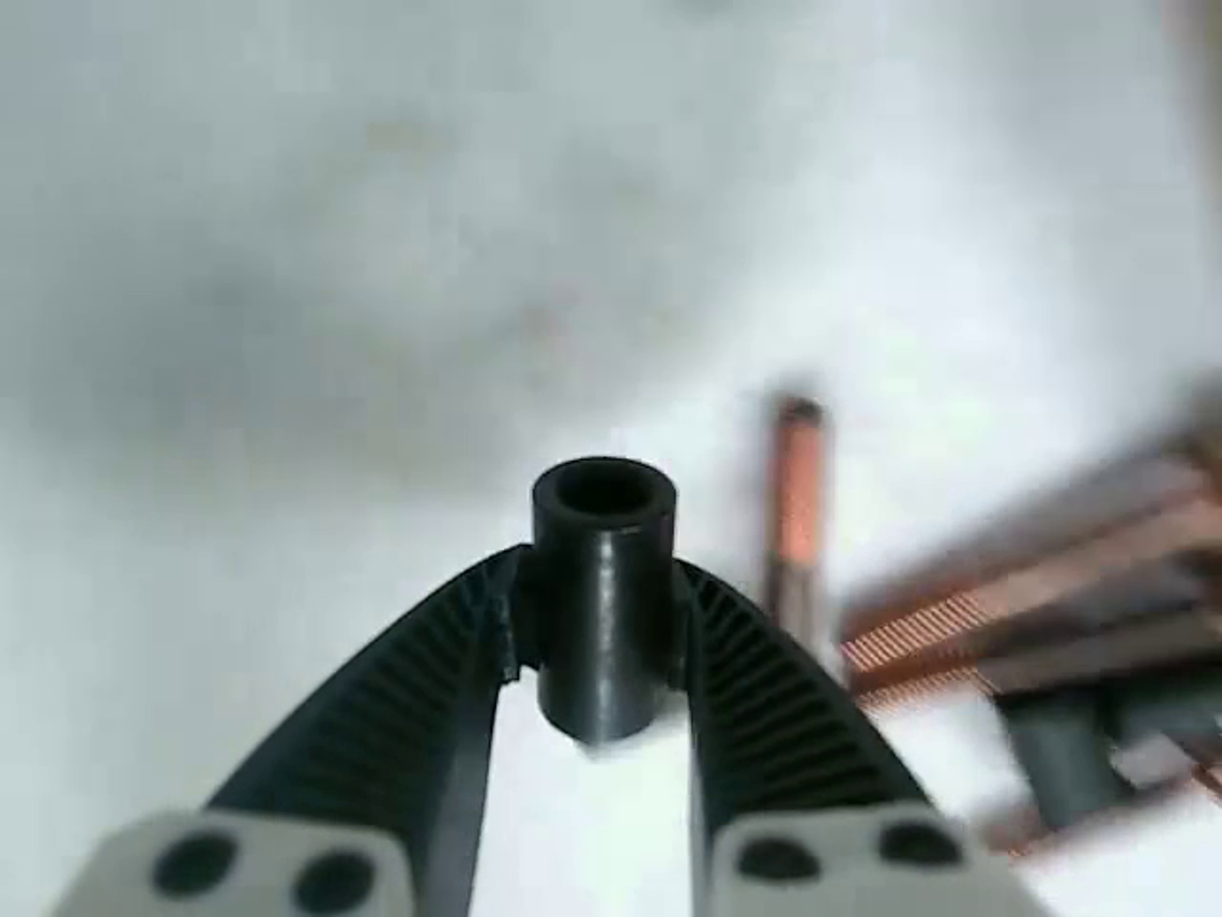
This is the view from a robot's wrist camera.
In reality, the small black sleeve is 2.0 centimetres wide.
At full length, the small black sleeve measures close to 4.4 centimetres.
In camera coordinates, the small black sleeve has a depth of 12.1 centimetres.
